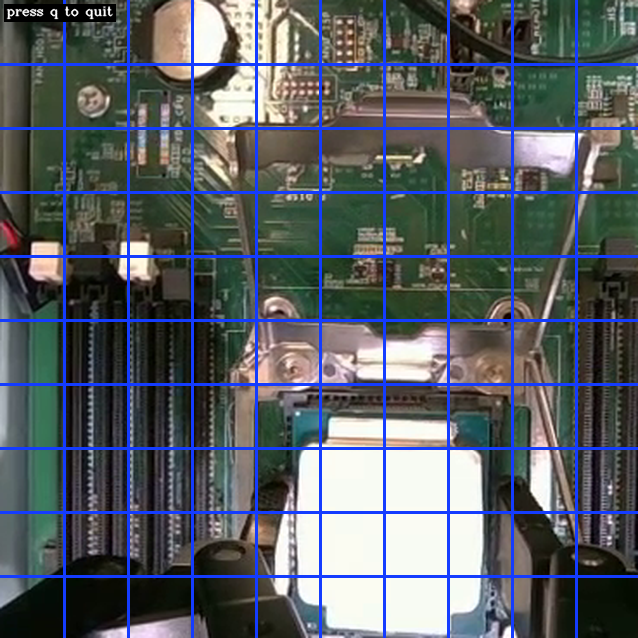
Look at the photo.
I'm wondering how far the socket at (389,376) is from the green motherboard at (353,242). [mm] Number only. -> 33
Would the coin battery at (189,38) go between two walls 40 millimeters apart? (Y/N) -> Y
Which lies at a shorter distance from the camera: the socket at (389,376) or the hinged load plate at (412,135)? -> hinged load plate
